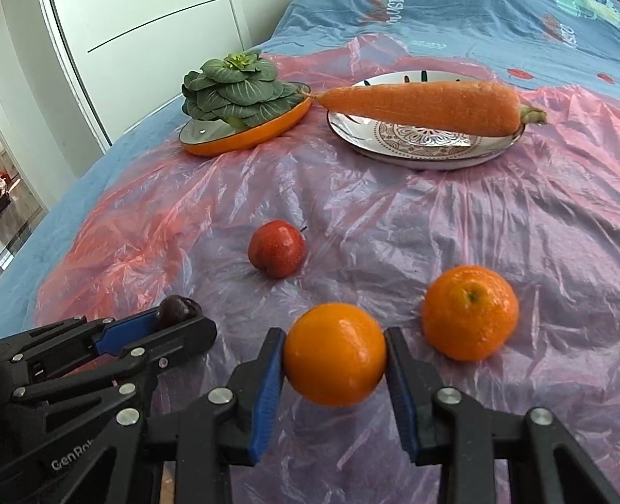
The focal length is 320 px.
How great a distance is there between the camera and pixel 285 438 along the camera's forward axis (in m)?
0.123

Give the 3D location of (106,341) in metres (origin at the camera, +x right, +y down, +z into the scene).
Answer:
(-0.111, 0.048, 0.141)

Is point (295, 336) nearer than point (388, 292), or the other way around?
point (295, 336)

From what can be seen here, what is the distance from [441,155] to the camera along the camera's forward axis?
0.222 m

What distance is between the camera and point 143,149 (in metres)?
0.391

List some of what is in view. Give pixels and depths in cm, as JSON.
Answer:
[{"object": "red apple", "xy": [276, 248], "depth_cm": 18.0}]

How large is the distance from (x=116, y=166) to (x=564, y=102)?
0.588 m

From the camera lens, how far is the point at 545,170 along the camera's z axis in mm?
186

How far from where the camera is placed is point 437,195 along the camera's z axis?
0.196 metres

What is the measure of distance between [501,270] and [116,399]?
0.183 meters

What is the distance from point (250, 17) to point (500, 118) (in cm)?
129.3

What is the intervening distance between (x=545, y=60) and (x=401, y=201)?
535 mm

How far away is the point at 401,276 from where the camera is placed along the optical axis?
16.4cm

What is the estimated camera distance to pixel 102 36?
0.612 m

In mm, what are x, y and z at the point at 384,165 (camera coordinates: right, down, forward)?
(56, -67, 232)

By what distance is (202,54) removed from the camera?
0.948 m

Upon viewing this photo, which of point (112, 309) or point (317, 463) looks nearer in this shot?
point (317, 463)

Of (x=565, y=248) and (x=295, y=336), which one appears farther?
(x=565, y=248)
